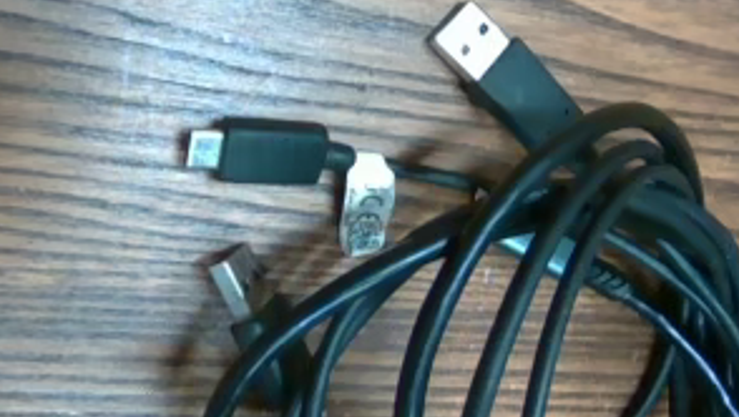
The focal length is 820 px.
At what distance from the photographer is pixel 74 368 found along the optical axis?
6.08 inches

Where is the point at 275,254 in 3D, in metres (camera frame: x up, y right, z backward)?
(-0.010, -0.020, -0.168)

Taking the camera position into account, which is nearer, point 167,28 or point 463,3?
point 167,28

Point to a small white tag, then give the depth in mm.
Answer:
(368,199), 168 mm

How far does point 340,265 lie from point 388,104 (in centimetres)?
3.5

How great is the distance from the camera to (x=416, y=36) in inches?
6.86

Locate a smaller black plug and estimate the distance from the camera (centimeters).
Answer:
(255,154), 15.7 centimeters

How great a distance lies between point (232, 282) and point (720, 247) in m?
0.105

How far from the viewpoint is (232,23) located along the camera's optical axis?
0.159 metres

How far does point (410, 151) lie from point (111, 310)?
0.070 m

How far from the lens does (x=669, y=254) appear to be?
18.1 cm

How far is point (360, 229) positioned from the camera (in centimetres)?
17.1

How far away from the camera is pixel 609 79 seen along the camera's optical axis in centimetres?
19.4

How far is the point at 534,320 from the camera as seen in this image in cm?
19.4

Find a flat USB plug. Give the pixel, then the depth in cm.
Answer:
(501, 59), 17.5 cm

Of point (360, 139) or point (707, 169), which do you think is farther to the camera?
point (707, 169)

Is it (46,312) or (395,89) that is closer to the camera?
(46,312)

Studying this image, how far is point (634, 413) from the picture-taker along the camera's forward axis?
0.207m

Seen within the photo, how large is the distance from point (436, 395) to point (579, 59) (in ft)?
0.271

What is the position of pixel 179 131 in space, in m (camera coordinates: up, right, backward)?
(0.015, -0.037, -0.157)
